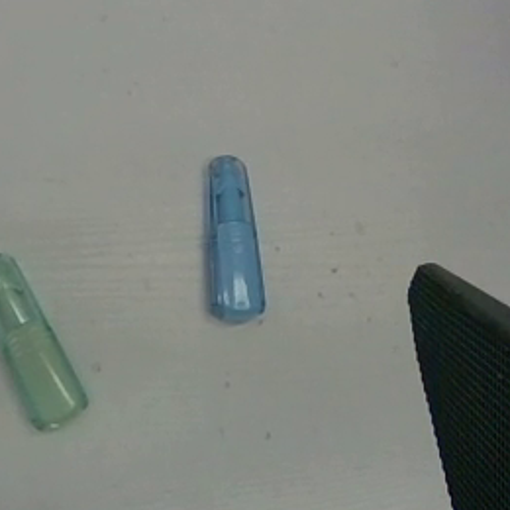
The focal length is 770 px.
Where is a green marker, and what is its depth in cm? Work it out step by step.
Position in the image: (42, 373)
Edges: (3, 352), (52, 328)
Size in the image = √((52 - 3)² + (352 - 328)²) = 55 px
True size ≈ 2.4 cm
Depth = focal length · true size / size in the image = 770 · 2.4 / 55 = 33.6 cm
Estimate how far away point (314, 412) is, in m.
0.385
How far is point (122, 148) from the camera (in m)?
0.399
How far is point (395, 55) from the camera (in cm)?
45.6
